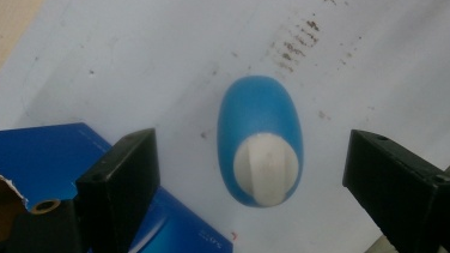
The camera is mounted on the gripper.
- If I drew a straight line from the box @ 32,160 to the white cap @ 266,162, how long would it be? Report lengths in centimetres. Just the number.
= 19.4
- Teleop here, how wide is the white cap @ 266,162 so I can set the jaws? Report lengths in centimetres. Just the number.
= 3.2
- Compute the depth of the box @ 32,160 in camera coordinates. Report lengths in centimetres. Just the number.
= 20.7
